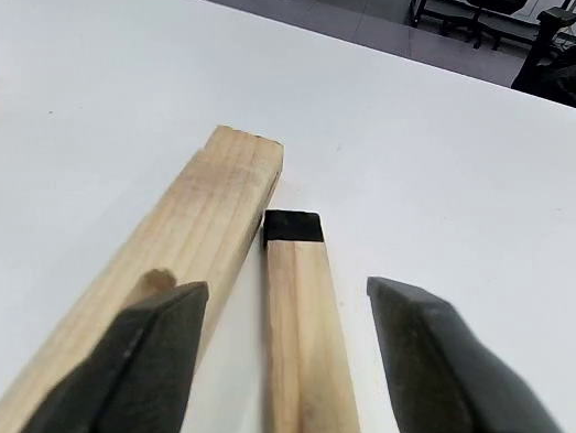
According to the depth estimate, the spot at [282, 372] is 108 millimetres from the camera.
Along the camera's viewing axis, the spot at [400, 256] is 174 millimetres out.
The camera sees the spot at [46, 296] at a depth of 133 millimetres.
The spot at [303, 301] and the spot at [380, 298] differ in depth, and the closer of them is the spot at [380, 298].
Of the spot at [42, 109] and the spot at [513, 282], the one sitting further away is the spot at [42, 109].
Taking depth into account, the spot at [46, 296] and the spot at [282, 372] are 99 millimetres apart.
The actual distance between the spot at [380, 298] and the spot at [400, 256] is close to 93 millimetres.
